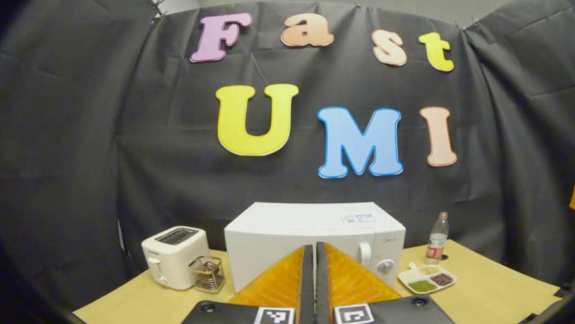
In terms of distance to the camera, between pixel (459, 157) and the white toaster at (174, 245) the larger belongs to pixel (459, 157).
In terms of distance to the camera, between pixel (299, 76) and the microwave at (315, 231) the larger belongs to pixel (299, 76).
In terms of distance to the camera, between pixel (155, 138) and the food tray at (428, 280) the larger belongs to pixel (155, 138).
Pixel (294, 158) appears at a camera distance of 87.0 centimeters.
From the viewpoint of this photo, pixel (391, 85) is 87.4 centimeters away.
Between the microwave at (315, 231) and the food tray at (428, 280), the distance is 44.5 centimeters.
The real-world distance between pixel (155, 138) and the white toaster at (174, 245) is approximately 55.8 centimeters.
